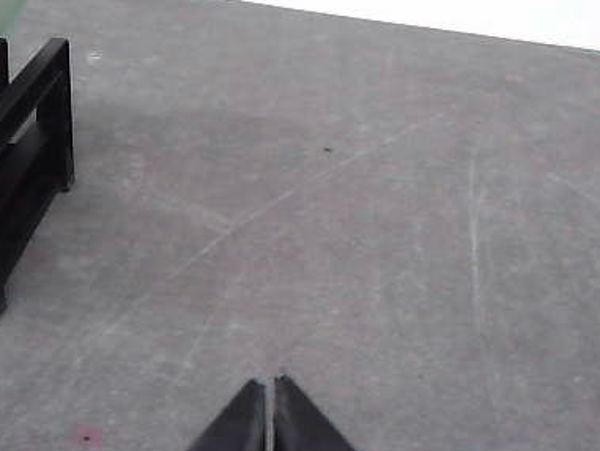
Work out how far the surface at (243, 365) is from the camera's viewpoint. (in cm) That's 28.6 cm.
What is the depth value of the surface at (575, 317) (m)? Looks like 0.348 m.
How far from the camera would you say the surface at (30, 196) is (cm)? The depth is 32.8 cm.
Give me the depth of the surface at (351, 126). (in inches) Estimated at 19.3 in.
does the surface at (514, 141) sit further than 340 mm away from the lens Yes
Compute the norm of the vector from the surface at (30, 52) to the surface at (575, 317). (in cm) Best guess: 40.5 cm.
